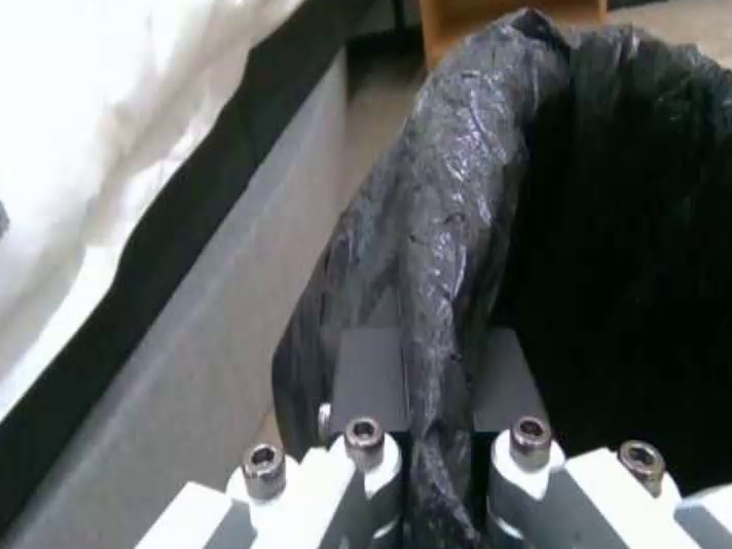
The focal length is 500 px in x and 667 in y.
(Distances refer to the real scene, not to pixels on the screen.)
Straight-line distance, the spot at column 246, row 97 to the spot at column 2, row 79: 0.360 meters.
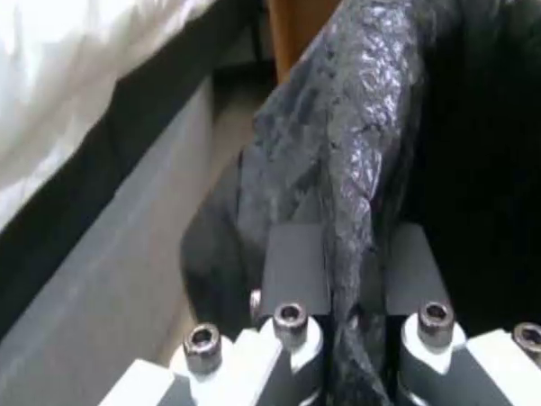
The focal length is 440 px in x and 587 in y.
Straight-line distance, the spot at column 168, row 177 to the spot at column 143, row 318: 0.180 meters.
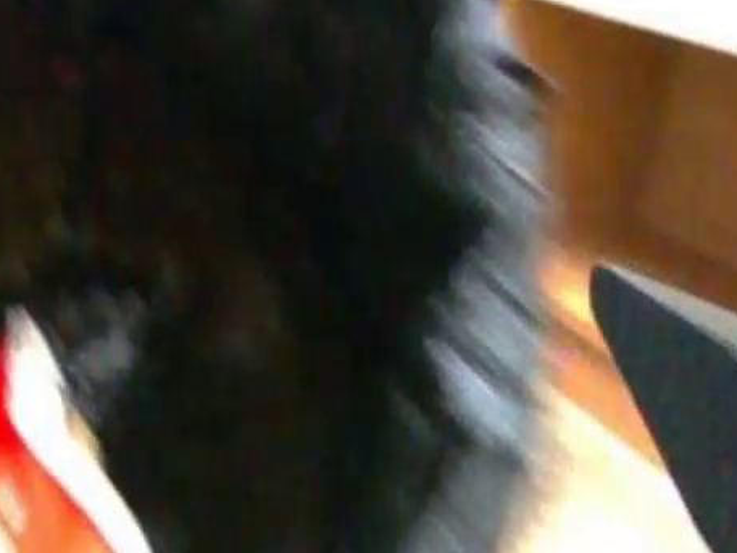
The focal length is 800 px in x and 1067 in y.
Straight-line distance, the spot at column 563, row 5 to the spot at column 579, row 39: 0.113 meters.
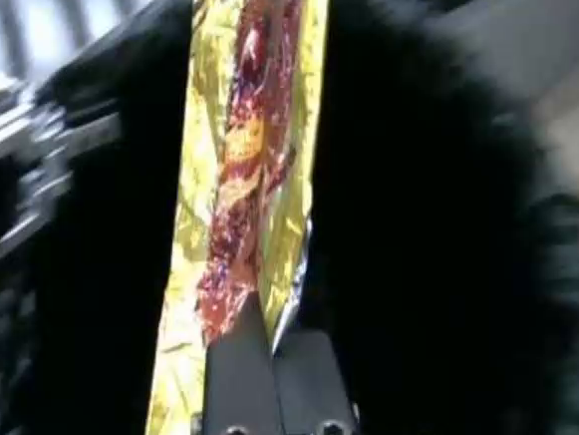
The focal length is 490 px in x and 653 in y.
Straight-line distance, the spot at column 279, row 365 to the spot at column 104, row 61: 0.174 meters.
